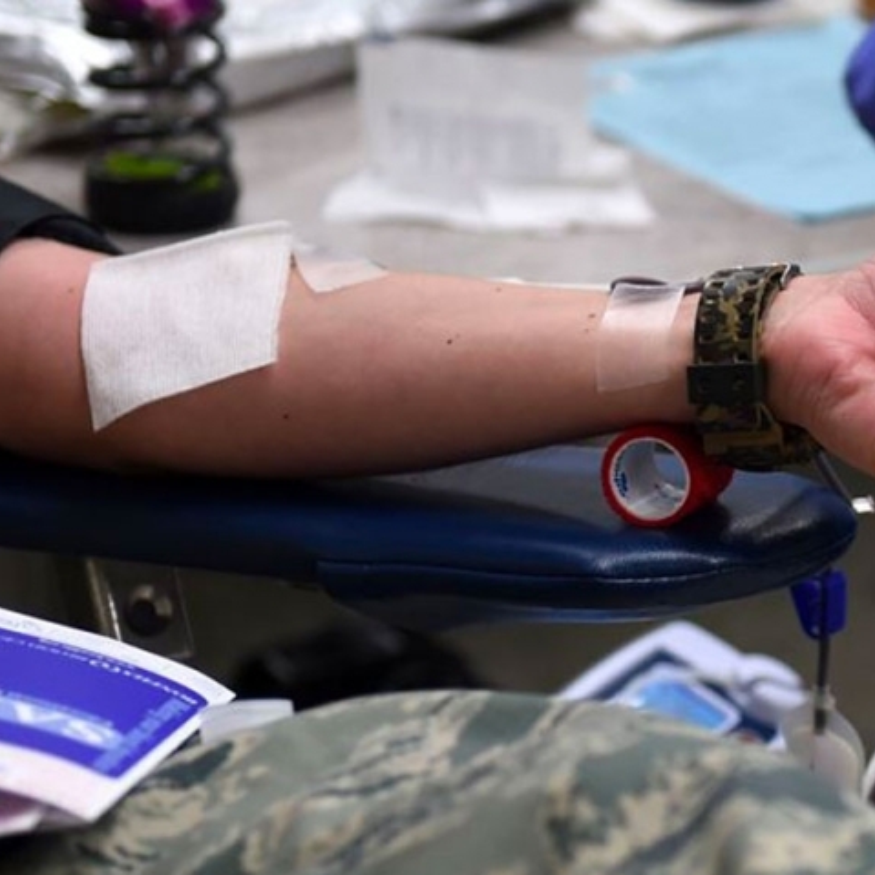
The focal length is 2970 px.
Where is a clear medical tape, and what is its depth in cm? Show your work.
Pixel: (636, 335)
Endpoints: (616, 391), (653, 284)
Size in pixels = sqrt((653 - 616)^2 + (391 - 284)^2) = 113 px
Real size ≈ 4.0 cm
Distance = focal length * real size / size in pixels = 2970 * 4.0 / 113 = 105.1 cm
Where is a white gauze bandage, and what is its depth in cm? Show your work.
Pixel: (181, 316)
Endpoints: (84, 377), (291, 251)
Size in pixels = sqrt((291 - 84)^2 + (377 - 251)^2) = 242 px
Real size ≈ 8.8 cm
Distance = focal length * real size / size in pixels = 2970 * 8.8 / 242 = 108.0 cm
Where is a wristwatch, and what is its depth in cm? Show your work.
Pixel: (740, 371)
Endpoints: (729, 269), (749, 470)
Size in pixels = sqrt((749 - 729)^2 + (470 - 269)^2) = 202 px
Real size ≈ 7.0 cm
Distance = focal length * real size / size in pixels = 2970 * 7.0 / 202 = 102.9 cm
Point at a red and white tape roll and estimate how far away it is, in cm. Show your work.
Pixel: (653, 483)
Endpoints: (601, 474), (733, 477)
Size in pixels = sqrt((733 - 601)^2 + (477 - 474)^2) = 132 px
Real size ≈ 4.6 cm
Distance = focal length * real size / size in pixels = 2970 * 4.6 / 132 = 103.5 cm
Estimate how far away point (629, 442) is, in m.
1.045
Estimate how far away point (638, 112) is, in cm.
150.9
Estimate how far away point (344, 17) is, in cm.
154.2
